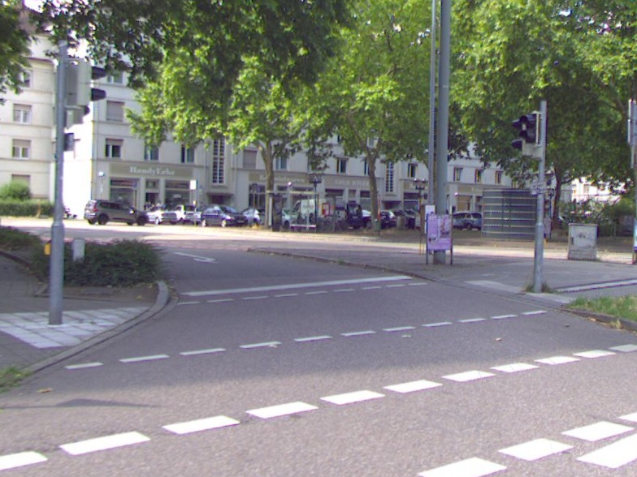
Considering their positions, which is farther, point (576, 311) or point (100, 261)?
point (100, 261)

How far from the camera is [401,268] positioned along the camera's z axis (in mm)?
19318

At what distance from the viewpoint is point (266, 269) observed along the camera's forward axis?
19.8 metres

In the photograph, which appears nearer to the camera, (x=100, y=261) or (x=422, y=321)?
(x=422, y=321)

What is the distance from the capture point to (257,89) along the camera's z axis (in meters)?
55.3

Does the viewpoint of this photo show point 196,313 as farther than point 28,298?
No

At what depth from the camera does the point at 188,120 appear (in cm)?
5325

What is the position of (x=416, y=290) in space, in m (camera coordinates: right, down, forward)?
(1.84, 0.92, 15.17)

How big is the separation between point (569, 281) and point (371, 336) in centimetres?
846

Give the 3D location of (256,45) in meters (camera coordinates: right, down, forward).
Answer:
(-1.90, -5.67, 24.44)

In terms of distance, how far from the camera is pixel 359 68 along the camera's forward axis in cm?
4750

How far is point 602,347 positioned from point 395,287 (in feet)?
22.3

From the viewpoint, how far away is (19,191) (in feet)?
213

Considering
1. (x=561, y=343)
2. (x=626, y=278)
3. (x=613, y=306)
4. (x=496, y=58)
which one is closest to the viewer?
(x=561, y=343)

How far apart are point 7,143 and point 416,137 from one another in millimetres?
38319

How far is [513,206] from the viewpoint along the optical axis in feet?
141

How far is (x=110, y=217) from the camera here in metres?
54.3

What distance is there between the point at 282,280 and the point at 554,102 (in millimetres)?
31772

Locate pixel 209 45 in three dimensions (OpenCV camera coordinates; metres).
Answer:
(-3.06, -5.24, 22.54)

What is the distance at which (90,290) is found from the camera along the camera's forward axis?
14.2m

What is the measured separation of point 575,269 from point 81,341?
13.0 meters

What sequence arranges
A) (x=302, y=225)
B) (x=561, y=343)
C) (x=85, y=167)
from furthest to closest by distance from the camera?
(x=85, y=167)
(x=302, y=225)
(x=561, y=343)

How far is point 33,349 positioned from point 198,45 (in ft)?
52.4
